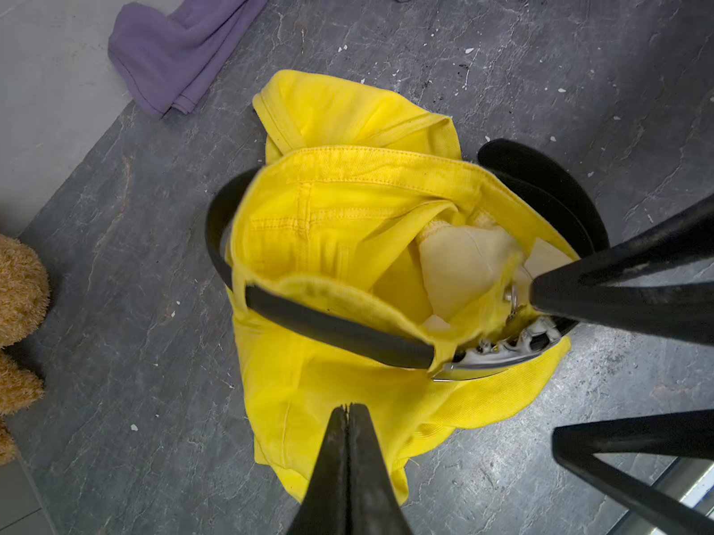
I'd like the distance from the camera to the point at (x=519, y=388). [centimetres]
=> Around 23.9 centimetres.
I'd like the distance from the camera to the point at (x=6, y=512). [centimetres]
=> Around 39.2 centimetres.
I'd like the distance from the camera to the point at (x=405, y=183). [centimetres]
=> Around 27.0 centimetres.
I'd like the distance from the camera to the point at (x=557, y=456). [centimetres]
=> Around 13.7 centimetres.
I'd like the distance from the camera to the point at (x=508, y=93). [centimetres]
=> Around 31.5 centimetres.
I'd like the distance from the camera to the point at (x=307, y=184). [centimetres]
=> Around 27.4 centimetres.
